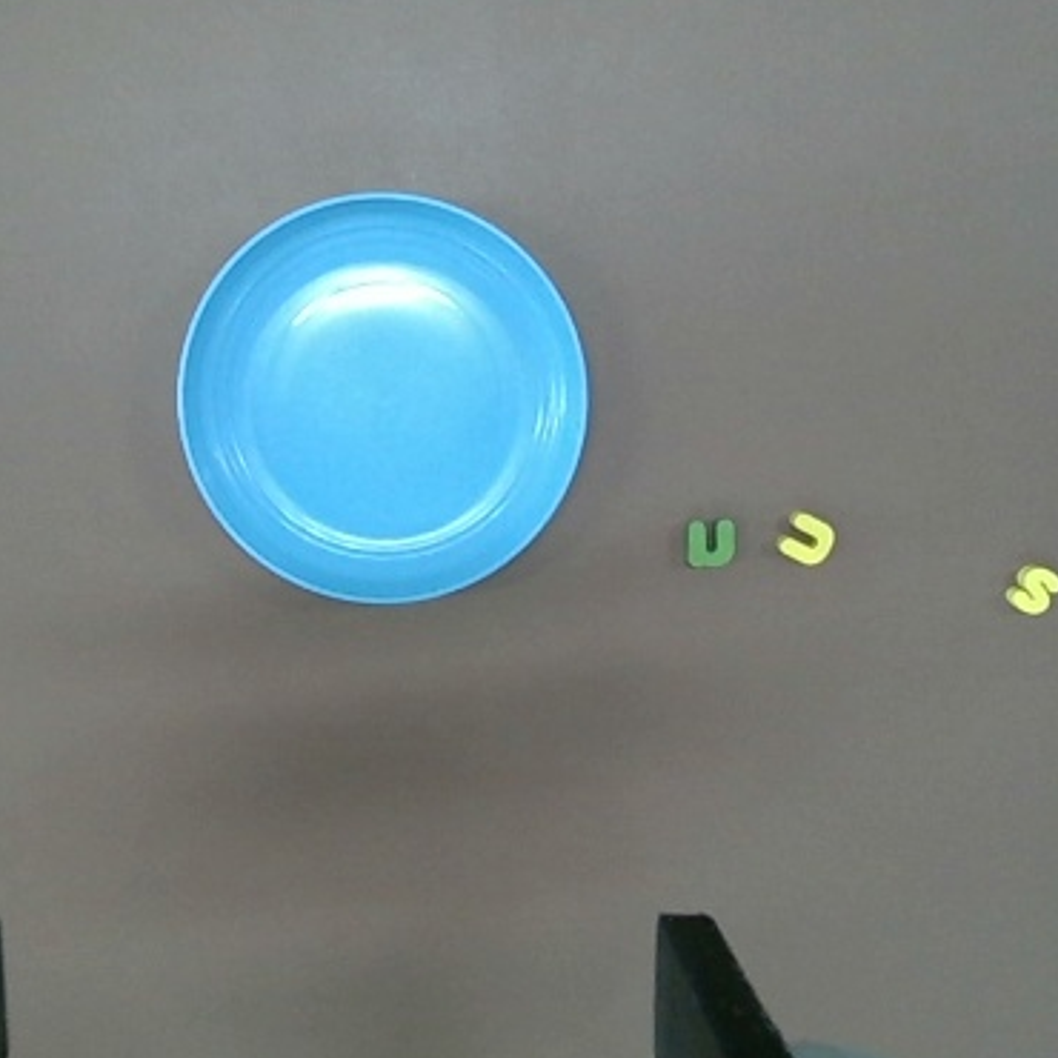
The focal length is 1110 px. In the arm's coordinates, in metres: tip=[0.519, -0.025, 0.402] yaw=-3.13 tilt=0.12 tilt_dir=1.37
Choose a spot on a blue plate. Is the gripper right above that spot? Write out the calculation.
Blue plate: pixel (384, 364)
Going straight down, the gripper lands at: (403, 479)
Offset right in the image ≈ -0.008 m
Offset up in the image ≈ 0.057 m
Image right, in the arm's axes = (cos(yaw), sin(yaw)) = (cos(-3.13), sin(-3.13)) = (-1.000, -0.012)
Image up, in the arm's axes = (-sin(yaw), cos(yaw)) = (0.012, -1.000)
Move = offset right * image right + offset up * image up = -0.008 * (-1.000, -0.012) + 0.057 * (0.012, -1.000) = (0.009, -0.057) m
New position = tip + move = (0.519, -0.025) + (0.009, -0.057) = (0.528, -0.082) m
Distance to move = sqrt(0.009^2 + (-0.057)^2) = 0.058 m
Lined up (within 0.02 m)? 0.058 >= 0.02, so no
